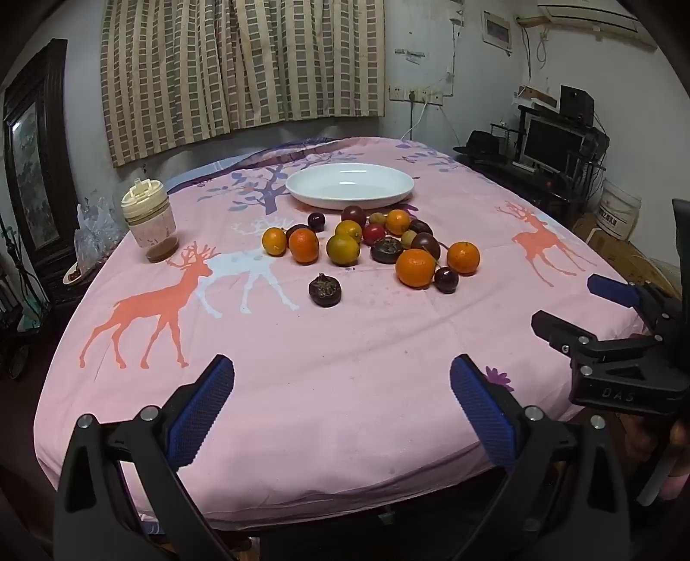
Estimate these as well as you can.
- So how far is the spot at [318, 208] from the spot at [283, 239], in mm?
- Roughly 138 mm.
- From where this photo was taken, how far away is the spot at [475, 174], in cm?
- Maybe 62.2 cm.
